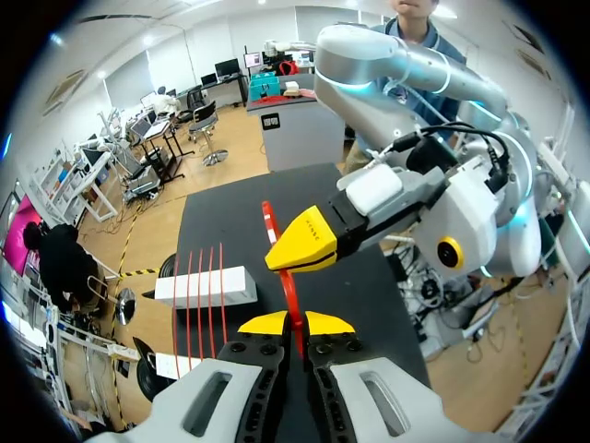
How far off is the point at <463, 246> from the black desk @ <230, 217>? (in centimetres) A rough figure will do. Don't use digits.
seventy centimetres
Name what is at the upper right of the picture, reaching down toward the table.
A white and silver robot arm
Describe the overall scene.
This is a wide, fisheye view of a bright lab or workshop with robot arms reaching over a dark table. Yellow-tipped grippers hold a red strip, and more thin red strips lie across white blocks to the left. People, chairs, desks and monitors are visible around the room.
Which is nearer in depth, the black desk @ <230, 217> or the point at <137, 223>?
the black desk @ <230, 217>
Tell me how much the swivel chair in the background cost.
The photo doesn't show what the chair cost, so I can't tell.
